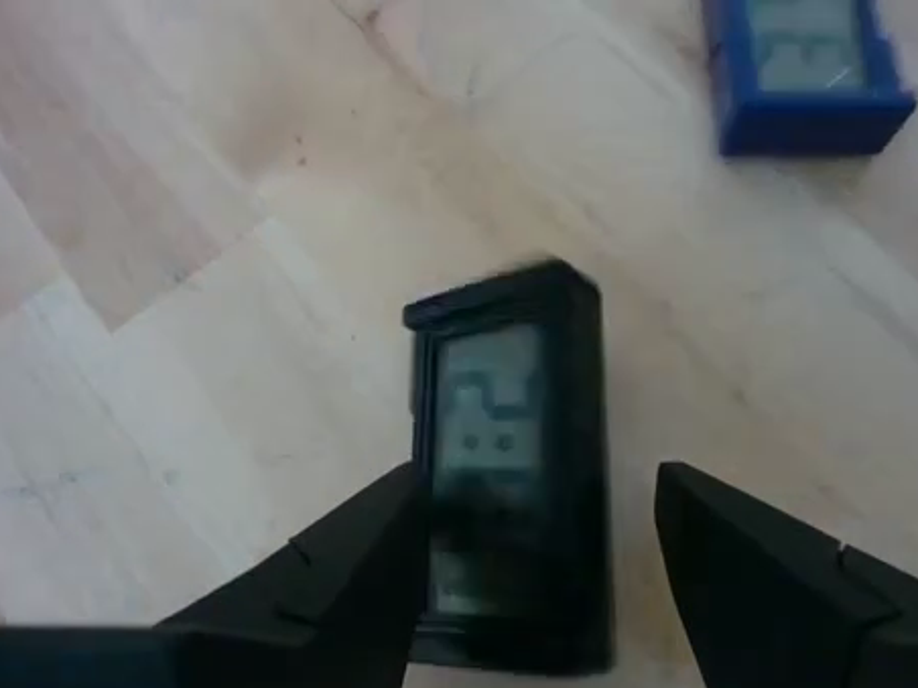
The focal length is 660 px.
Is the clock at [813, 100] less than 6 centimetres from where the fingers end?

No

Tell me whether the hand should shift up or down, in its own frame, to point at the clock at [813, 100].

Up

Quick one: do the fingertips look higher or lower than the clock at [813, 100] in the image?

Lower

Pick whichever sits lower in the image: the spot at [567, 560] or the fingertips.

The spot at [567, 560]

